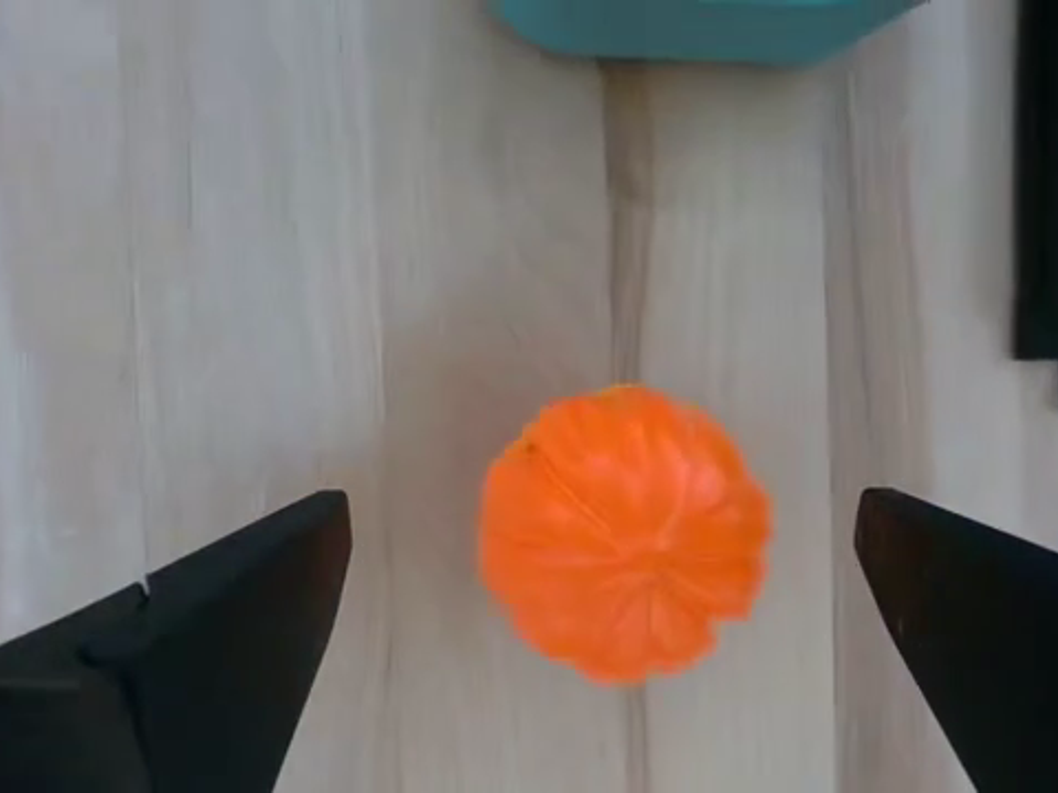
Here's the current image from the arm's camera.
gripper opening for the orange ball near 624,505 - 5 centimetres
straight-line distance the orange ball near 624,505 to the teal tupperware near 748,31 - 9 centimetres
